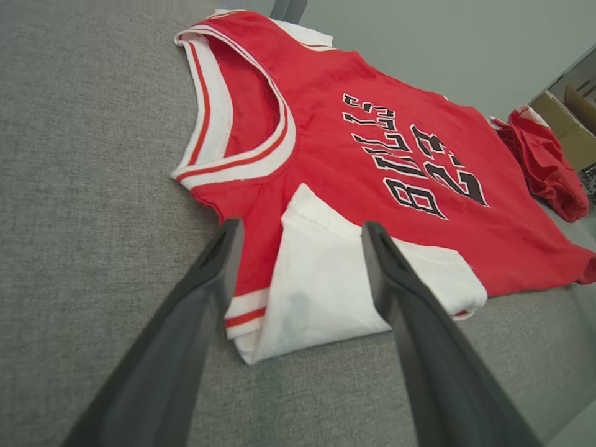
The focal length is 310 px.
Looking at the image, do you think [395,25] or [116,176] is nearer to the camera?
[116,176]

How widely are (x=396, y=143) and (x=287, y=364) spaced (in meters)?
0.20

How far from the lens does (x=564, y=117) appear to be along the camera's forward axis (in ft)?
3.09

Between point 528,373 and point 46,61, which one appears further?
point 528,373

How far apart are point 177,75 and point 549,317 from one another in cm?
35.4

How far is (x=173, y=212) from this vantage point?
0.14 meters

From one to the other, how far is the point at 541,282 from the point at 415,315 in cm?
26.7

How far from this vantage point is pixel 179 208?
142 mm

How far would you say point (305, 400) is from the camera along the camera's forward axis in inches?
5.16

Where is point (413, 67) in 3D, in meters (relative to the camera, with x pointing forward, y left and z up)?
(0.774, -0.299, 0.403)

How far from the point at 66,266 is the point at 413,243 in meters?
0.19

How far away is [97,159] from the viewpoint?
0.13 metres

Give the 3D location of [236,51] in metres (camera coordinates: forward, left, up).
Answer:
(0.222, 0.046, 0.129)

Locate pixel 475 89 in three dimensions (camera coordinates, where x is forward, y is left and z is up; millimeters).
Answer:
(881, -525, 397)

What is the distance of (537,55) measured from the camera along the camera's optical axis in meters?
0.82

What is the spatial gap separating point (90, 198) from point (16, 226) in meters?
0.03

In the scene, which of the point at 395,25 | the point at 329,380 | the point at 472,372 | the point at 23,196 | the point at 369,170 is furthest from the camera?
the point at 395,25

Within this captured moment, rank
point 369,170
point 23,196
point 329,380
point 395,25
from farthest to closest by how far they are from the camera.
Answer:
point 395,25 → point 369,170 → point 329,380 → point 23,196

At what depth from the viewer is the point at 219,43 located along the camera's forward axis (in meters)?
0.22

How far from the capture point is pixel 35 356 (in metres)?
0.09

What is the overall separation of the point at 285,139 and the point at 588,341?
0.35 meters

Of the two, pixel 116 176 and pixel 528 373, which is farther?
pixel 528 373

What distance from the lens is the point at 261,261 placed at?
0.483 ft
